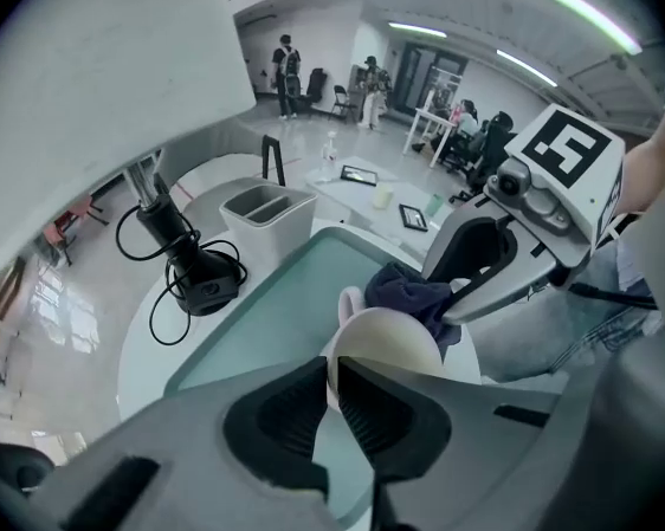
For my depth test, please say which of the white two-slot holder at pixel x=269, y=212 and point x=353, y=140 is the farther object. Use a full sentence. Measured from the camera, the farther of the white two-slot holder at pixel x=269, y=212 and point x=353, y=140 is point x=353, y=140.
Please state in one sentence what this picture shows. The picture shows a gripper positioned at a white mug on a pale green tray, while a second gripper bearing a black-and-white square marker holds a dark blue cloth against the mug.
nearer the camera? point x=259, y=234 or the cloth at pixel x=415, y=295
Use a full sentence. In this photo, of point x=259, y=234 and the cloth at pixel x=415, y=295, the one closer to the camera is the cloth at pixel x=415, y=295.
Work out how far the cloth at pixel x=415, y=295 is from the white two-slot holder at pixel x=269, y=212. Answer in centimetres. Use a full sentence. Going straight from the cloth at pixel x=415, y=295 to the white two-slot holder at pixel x=269, y=212 covers 21.5 centimetres.
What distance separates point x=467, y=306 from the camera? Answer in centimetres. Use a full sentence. The z-distance from the camera to point x=467, y=306 is 11.5 centimetres.
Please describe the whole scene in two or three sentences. In a bright indoor room with a shiny pale floor, two grippers are at work over a white table that holds a green tray, a white mug, a dark blue cloth and a white holder with two compartments. A black device with coiled cables stands at the left beneath a large pale panel, and a person's arm is visible at the right. Farther back are another white table with a spray bottle and small items, several chairs, and a few people standing or sitting.
